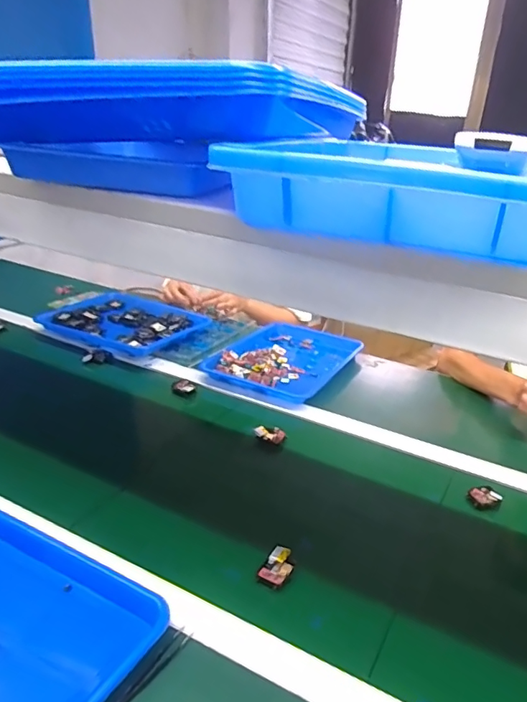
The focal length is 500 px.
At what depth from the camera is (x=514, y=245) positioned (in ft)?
0.847

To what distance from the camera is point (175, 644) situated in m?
0.485

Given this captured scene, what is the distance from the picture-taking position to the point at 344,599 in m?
0.530

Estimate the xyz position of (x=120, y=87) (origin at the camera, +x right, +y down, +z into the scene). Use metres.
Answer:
(-0.082, -0.155, 0.326)

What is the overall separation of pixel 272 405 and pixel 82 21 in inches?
90.45

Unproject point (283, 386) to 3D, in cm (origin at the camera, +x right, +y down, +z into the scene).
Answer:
(4.5, 7.0, 94.2)

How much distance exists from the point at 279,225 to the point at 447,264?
0.333ft

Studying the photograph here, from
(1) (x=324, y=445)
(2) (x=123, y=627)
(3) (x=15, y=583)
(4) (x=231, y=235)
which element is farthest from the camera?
(1) (x=324, y=445)

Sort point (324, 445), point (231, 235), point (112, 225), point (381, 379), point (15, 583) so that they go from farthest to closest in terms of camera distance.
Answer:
1. point (381, 379)
2. point (324, 445)
3. point (15, 583)
4. point (112, 225)
5. point (231, 235)

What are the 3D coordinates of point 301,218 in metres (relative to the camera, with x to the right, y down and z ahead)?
(0.024, -0.076, 0.300)

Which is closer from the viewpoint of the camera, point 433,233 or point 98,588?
point 433,233

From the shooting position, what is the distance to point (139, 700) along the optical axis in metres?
0.447

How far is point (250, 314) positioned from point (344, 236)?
1040mm

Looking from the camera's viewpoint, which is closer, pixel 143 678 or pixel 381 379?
pixel 143 678

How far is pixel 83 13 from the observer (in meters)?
2.412

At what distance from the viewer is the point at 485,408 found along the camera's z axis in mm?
935

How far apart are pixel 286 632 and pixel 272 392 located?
454 millimetres

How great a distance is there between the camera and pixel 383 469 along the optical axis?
2.510 feet

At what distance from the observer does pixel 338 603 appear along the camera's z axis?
530 millimetres

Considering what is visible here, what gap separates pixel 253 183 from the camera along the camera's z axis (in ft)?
0.982

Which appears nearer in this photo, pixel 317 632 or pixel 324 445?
pixel 317 632

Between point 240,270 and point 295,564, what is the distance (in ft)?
1.225

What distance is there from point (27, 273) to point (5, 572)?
1.312 m
